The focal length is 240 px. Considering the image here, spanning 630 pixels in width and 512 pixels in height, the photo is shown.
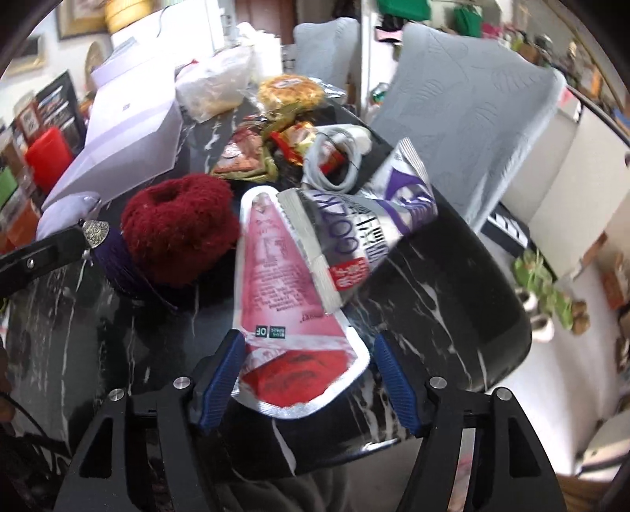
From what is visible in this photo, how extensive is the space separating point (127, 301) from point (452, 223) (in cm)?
26.7

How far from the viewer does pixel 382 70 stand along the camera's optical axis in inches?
56.94

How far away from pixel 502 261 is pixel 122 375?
1461mm

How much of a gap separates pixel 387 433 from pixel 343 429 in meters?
0.023

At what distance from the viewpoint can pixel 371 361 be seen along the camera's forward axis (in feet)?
0.390

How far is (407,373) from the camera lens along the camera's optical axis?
79 millimetres

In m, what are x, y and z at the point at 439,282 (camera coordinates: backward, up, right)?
(-0.143, -0.009, 0.085)

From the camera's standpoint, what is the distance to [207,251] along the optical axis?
0.133 meters

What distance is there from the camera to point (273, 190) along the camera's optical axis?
0.189m

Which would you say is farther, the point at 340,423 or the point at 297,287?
the point at 297,287

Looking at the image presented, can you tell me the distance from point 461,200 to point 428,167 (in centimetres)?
10.3

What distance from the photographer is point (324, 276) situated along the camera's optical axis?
12.4cm

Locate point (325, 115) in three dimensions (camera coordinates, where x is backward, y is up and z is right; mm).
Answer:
(-307, 226, 22)

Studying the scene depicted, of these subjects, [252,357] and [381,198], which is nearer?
[252,357]

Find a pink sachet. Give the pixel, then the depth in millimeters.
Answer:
(288, 299), 135 millimeters

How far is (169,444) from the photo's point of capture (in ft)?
0.145

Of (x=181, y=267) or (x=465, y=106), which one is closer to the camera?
(x=181, y=267)

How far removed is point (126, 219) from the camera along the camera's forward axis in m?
0.123
